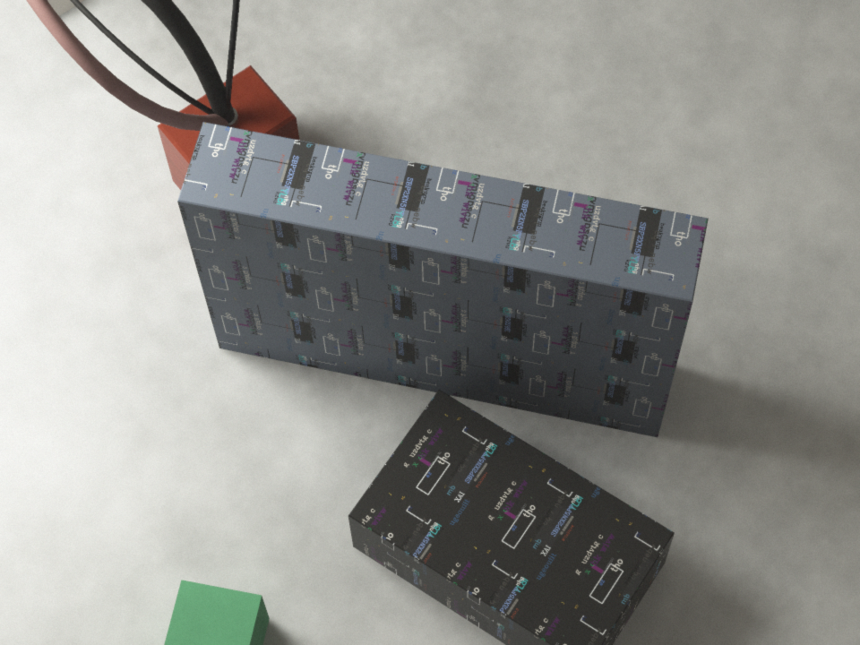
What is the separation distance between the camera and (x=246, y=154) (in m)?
1.085

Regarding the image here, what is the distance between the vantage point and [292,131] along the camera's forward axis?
4.125ft

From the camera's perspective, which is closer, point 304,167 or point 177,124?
point 304,167

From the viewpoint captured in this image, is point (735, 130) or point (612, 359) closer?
point (612, 359)

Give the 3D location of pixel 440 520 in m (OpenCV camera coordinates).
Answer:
(0.006, 0.120, 1.142)

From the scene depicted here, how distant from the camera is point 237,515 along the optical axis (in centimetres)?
121.1

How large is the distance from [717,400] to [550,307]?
0.659ft

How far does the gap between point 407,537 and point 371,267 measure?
16.9 centimetres

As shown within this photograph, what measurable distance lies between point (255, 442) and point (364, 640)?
152mm

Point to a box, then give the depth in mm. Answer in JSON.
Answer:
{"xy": [507, 533], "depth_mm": 1138}

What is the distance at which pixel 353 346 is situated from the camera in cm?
120.5

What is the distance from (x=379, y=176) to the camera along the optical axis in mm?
1078

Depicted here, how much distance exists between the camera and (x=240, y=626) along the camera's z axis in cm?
112.9

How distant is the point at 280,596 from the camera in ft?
3.897

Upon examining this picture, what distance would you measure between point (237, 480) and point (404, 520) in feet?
0.444

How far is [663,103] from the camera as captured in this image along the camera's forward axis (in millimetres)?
1335

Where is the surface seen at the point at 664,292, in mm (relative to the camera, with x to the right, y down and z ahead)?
(130, -17, 1044)

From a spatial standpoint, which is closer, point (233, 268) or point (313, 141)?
point (233, 268)
